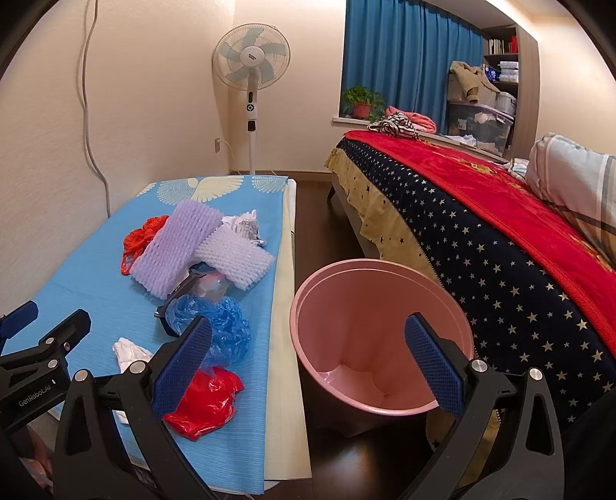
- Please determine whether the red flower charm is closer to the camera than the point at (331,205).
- red flower charm not found
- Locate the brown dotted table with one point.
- can't see any brown dotted table
